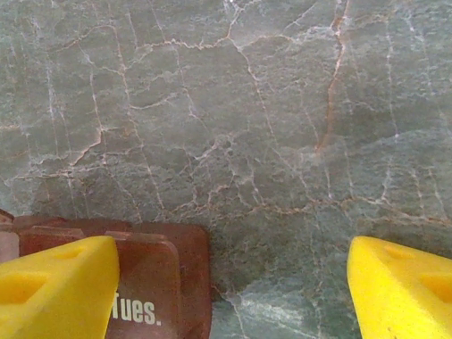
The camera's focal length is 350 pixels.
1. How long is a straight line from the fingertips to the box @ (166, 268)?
Around 0.7 inches, I'd say.
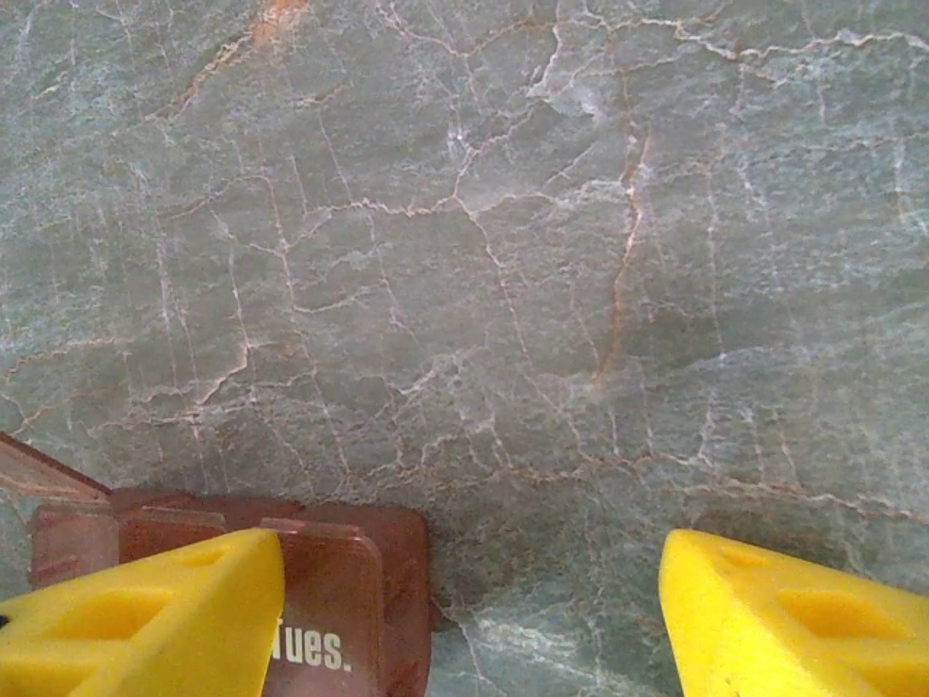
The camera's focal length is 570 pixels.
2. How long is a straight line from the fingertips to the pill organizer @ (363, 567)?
Around 0.7 inches, I'd say.
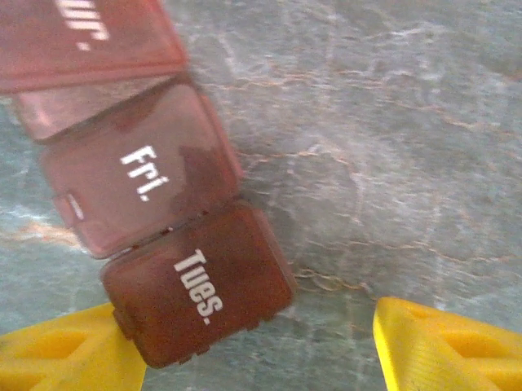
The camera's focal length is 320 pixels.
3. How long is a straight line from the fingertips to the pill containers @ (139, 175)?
Around 2.1 inches, I'd say.
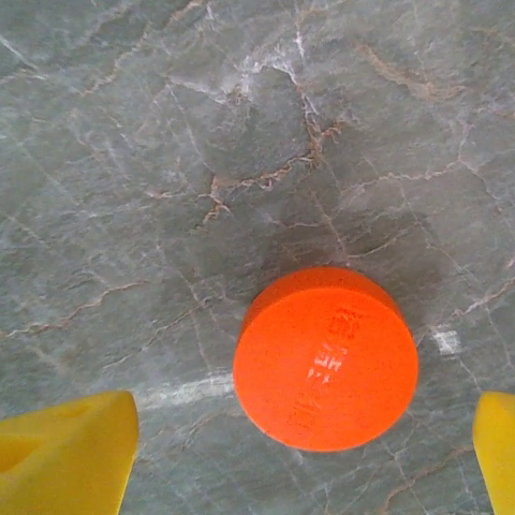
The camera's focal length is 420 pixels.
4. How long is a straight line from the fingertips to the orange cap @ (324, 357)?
Around 0.8 inches, I'd say.
